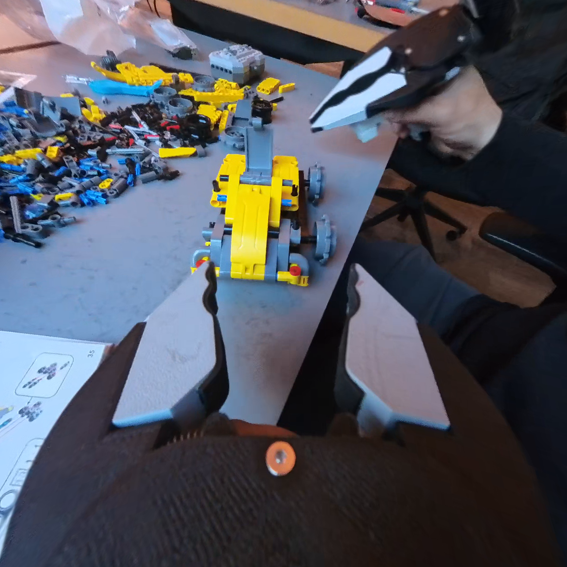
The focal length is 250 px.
Along the camera's viewing axis, how much farther is point (448, 77) than point (74, 272)? I need it in centimeters. Use a full sentence.
How much farther point (448, 77) is than point (74, 272) from the camera: 5.8 centimeters.
Are the camera and point (170, 379) more than 17 centimeters apart? Answer yes or no.
no
What distance separates point (357, 511) from point (448, 61)? I need it in centimeters. Use a full sentence.
The estimated distance from point (448, 61) to point (357, 511) is 34.2 centimeters.
farther from camera: point (66, 339) or point (448, 61)? Use a full sentence.
Of point (66, 339) and point (448, 61), the more remote from the camera is point (448, 61).
In three-dimensional space, how far apart are point (170, 379) and point (373, 411)? I need it in centimeters. Use a full sentence.
Taking depth into account, point (170, 379) and point (373, 411) are 5.6 centimeters apart.
How far is point (357, 511) from me, looking through this camera? I need it in centimeters. Use a full sentence.
Judging by eye, point (357, 511) is 4.2 centimeters from the camera.
